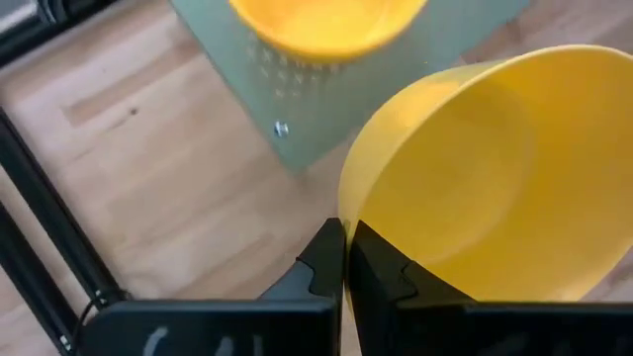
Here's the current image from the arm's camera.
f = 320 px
The camera sees the spot at [276, 121] at a depth of 8.6 inches.
Relative to the camera, the spot at [394, 51] sits at a depth of 9.0 inches.
In the real scene, the spot at [237, 95] and the spot at [401, 118] are separated by 5.8 inches, point to point.
Seen from the camera, the spot at [401, 118] lies at a depth of 4.0 inches.
